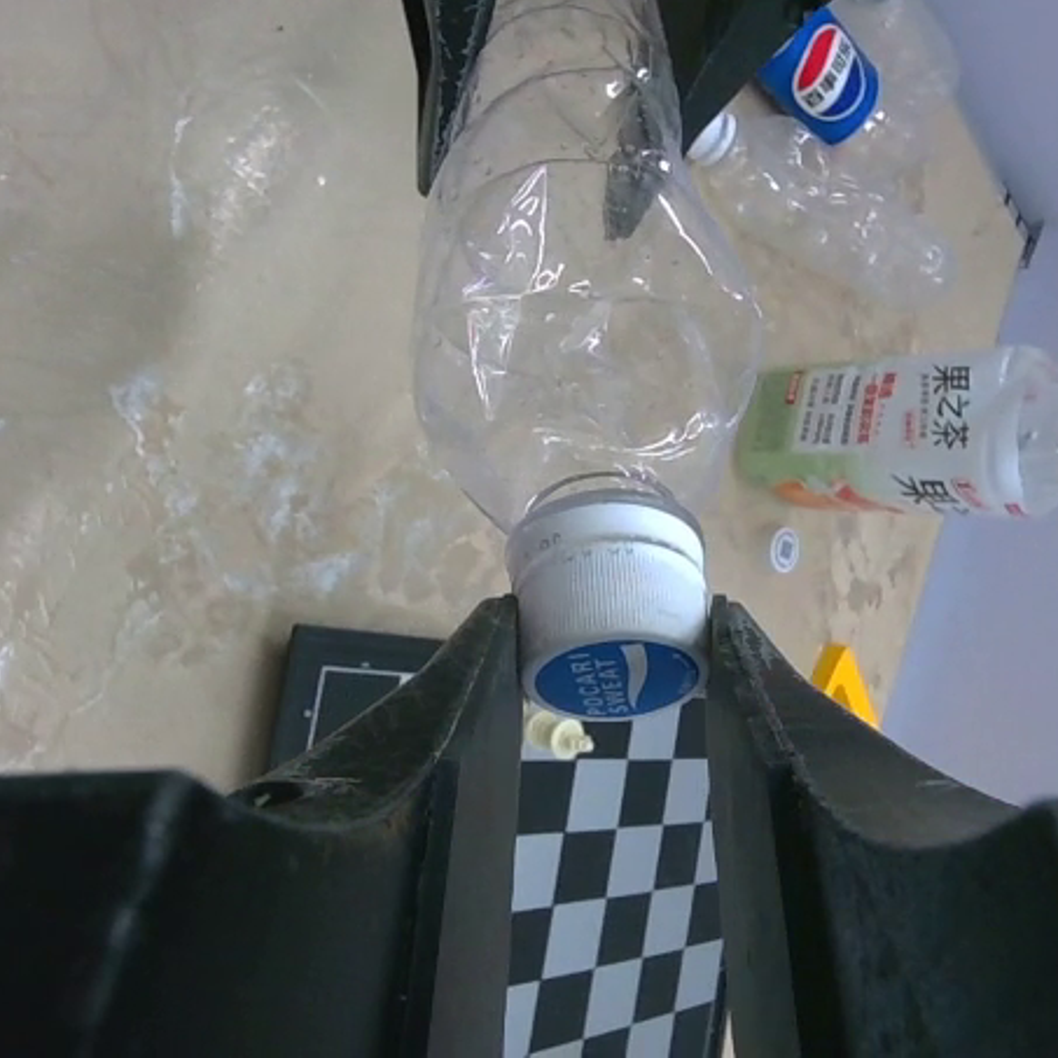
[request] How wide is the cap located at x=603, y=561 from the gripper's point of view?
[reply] 1.1 inches
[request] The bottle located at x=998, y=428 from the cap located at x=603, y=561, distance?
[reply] 14.4 inches
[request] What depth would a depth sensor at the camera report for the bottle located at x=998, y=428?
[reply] 17.6 inches
